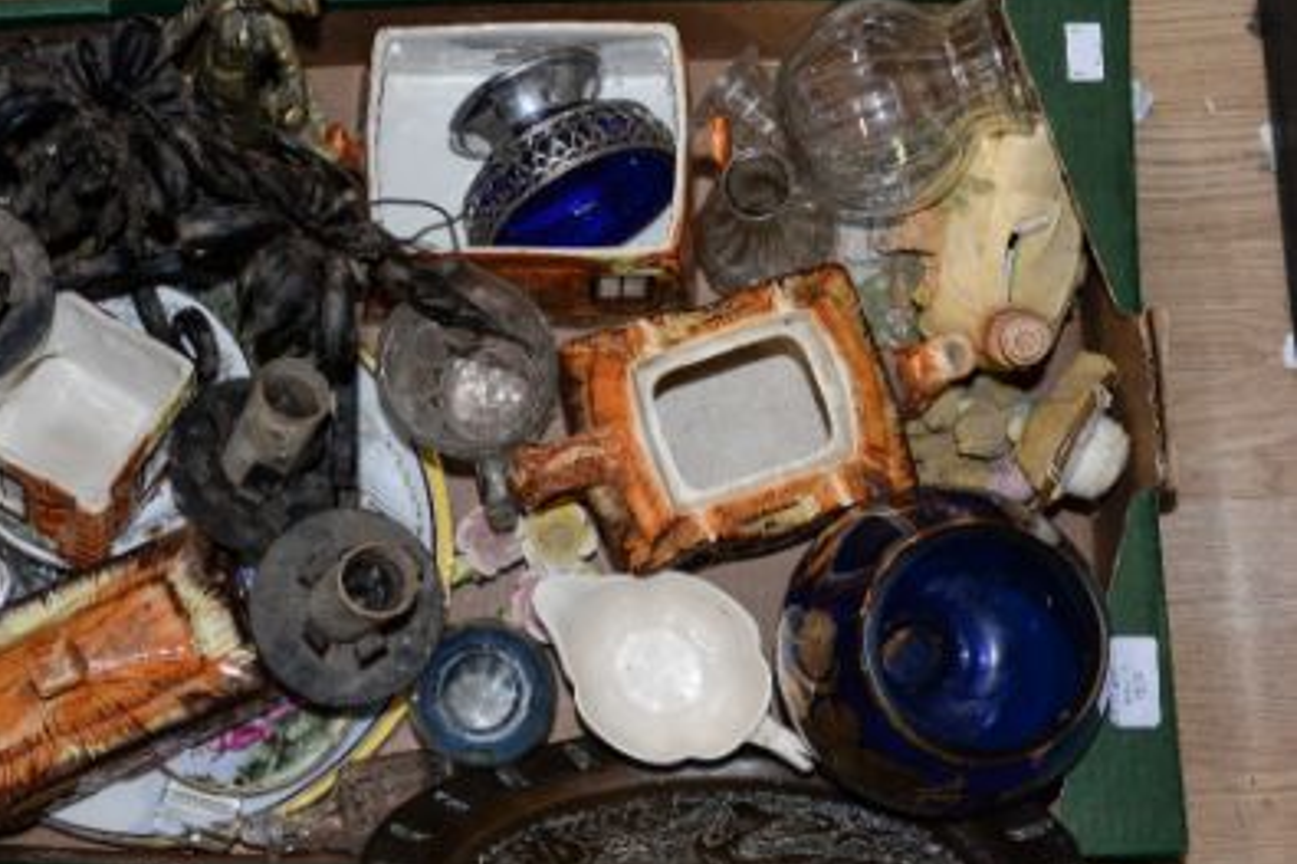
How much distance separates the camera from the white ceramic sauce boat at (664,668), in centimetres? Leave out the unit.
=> 149.9
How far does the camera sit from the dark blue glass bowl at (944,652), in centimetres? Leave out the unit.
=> 145.7
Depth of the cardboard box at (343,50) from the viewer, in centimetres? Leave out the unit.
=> 161.0
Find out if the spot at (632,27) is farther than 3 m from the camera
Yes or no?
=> No
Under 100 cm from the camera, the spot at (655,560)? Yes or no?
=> No
